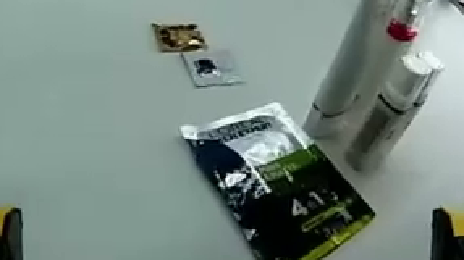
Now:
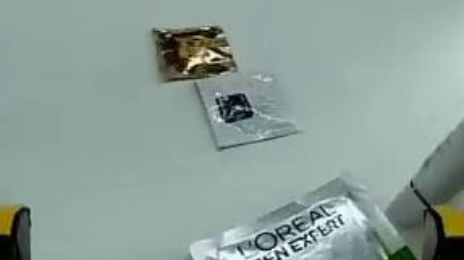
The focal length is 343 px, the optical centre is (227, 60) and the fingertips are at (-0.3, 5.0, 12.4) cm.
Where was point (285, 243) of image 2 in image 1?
[236, 132]
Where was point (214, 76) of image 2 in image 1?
[193, 51]
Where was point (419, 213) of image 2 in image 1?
[321, 122]
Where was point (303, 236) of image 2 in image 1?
[246, 130]
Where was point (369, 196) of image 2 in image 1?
[290, 114]
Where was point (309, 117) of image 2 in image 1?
[253, 74]
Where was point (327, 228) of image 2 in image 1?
[261, 128]
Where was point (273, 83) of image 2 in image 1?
[230, 55]
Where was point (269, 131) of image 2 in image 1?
[228, 80]
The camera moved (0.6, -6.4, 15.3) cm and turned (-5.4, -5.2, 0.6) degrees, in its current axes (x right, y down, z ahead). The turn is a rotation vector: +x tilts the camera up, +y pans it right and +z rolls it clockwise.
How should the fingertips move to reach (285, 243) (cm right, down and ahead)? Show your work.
Same point in image 1: (236, 132)
Lens distortion: too large to triangulate
Depth by eye ≈ 16.9 cm
Right of the camera ≈ 3.2 cm
Down from the camera ≈ 10.2 cm
From the fingertips = (right, down, depth) - fingertips = (3.2, 10.2, 16.9) - (-0.3, 5.0, 12.4) = (3.5, 5.2, 4.5) cm
Between the fingers? no
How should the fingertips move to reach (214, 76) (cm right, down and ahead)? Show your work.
Same point in image 1: (193, 51)
Lens distortion: small
Without the rotation = (193, 51) rotated by (5.4, 5.2, -0.6) degrees = (224, 19)
Parallax in y = 19 - 76 = -57 px
Pixels from centre = 19 - 60 = -41 px
Depth = (focal length * move down - pixels from centre * move ahead) / parallax = (343 * (-6.4) - (-41) * 15.3) / (-57) = (-2195.2 - (-627.3)) / (-57) = -1567.9 / (-57) = 27.5 cm
Right of the camera = (x - centre x) * depth / focal length = (214 - 227) * 27.5 / 343 = -1.0 cm
Down from the camera = (y - centre y) * depth / focal length = (76 - 60) * 27.5 / 343 = 1.3 cm
From the fingertips = (right, down, depth) - fingertips = (-1.0, 1.3, 27.5) - (-0.3, 5.0, 12.4) = (-0.7, -3.7, 15.1) cm
Between the fingers? no
